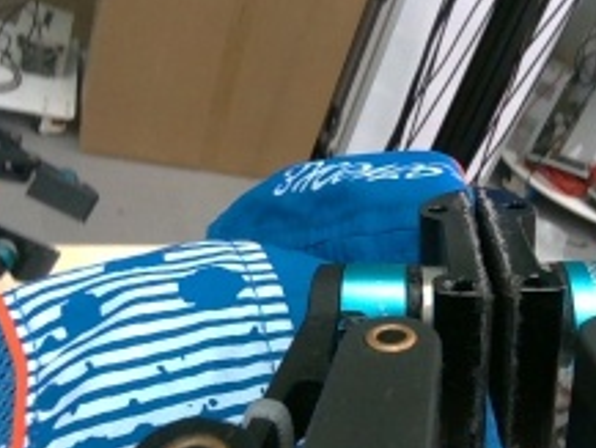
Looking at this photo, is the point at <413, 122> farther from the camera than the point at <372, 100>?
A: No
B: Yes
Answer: A
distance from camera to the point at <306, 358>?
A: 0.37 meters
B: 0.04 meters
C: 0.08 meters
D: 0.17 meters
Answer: C
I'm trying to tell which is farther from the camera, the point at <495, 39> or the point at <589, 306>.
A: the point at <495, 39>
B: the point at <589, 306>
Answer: A
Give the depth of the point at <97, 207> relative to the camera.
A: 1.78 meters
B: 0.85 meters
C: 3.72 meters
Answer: A
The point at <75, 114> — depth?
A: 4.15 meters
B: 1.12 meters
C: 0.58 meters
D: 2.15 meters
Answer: D
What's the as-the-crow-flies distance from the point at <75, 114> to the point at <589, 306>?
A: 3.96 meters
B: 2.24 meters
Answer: B
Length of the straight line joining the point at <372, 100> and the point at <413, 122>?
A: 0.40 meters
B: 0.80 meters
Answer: B
